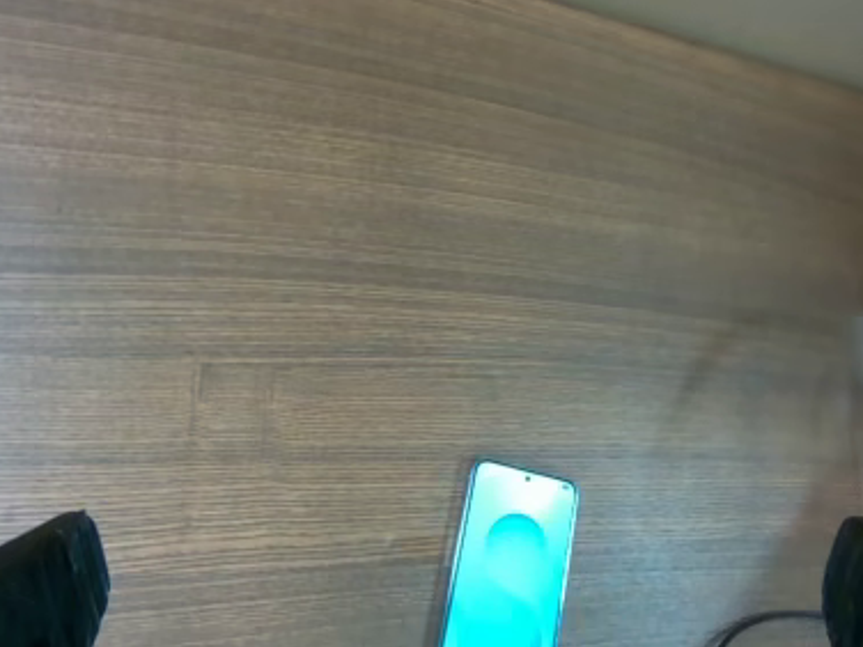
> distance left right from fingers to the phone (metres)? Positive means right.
0.021
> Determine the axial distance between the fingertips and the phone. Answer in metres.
0.243
